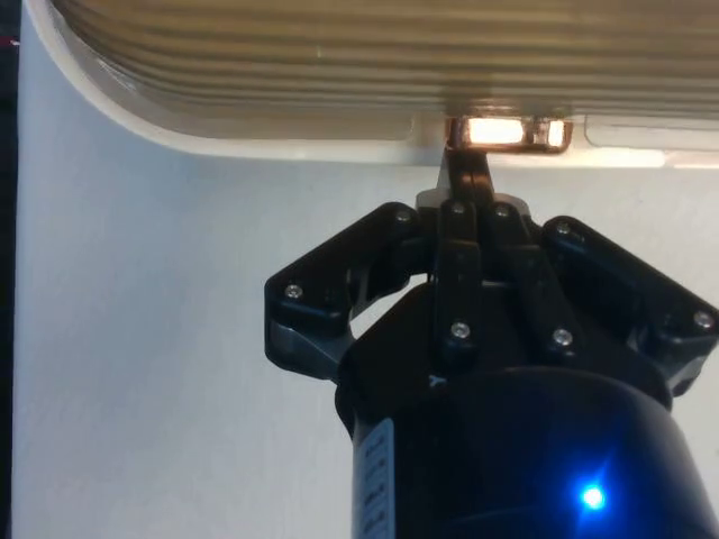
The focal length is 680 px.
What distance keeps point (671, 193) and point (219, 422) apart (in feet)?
1.169

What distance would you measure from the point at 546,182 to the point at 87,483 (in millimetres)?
411

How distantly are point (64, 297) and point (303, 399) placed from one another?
0.183 m

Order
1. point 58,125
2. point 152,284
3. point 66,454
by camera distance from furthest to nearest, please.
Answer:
point 66,454
point 152,284
point 58,125

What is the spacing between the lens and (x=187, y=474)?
533 mm

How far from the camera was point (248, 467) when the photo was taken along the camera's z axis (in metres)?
0.531

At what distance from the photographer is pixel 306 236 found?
0.461 metres

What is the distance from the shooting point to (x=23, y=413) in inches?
20.19

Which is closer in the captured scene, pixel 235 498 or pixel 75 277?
pixel 75 277

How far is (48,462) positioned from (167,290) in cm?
17.8

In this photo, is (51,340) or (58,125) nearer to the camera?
(58,125)

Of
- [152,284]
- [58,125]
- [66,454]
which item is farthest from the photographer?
[66,454]

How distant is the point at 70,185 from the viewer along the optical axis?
0.449 m

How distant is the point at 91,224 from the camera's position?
0.458 meters

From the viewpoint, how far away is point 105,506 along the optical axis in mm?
545

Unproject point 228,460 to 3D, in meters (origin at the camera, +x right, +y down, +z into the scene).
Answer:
(-0.103, 0.139, 0.529)

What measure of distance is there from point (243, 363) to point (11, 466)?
0.204m

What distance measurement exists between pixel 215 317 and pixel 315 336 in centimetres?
33.7

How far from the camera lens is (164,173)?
0.445 meters

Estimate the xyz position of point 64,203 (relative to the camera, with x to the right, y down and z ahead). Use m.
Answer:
(-0.195, -0.051, 0.453)

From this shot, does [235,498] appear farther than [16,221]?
Yes

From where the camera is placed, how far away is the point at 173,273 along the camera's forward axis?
471mm

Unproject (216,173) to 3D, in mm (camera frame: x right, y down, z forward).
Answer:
(-95, -70, 445)
